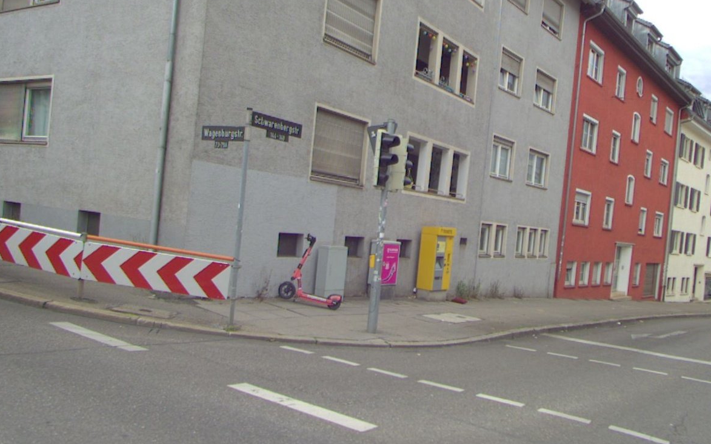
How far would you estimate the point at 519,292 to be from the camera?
20485mm

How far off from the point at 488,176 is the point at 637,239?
16811 mm

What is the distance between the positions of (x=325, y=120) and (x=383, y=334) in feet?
15.4

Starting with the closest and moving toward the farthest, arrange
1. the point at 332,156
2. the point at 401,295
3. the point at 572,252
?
the point at 332,156
the point at 401,295
the point at 572,252

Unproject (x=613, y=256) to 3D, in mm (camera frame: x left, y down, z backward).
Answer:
(-12508, 1624, -28163)

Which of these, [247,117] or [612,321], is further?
[612,321]

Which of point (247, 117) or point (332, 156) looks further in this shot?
point (332, 156)

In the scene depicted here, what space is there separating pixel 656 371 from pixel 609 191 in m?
19.3

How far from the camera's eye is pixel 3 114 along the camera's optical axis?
44.0ft

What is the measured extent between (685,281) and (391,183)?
37565mm

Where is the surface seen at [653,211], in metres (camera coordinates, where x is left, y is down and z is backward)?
(-17.00, -0.60, -32.99)

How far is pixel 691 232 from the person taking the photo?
3970 centimetres

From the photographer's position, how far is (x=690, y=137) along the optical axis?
124 ft

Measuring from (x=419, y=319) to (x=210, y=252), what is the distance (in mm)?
4306

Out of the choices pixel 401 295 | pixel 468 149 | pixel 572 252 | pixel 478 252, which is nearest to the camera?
pixel 401 295

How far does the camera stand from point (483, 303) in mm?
17253

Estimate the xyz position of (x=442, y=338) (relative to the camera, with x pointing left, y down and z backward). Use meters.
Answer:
(-1.50, 1.91, -10.13)

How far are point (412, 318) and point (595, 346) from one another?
387cm

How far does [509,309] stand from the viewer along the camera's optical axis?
1663 cm

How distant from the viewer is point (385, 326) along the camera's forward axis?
10.5m

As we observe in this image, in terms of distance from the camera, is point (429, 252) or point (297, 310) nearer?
point (297, 310)

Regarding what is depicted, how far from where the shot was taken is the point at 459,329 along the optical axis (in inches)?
448

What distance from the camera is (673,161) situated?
1399 inches
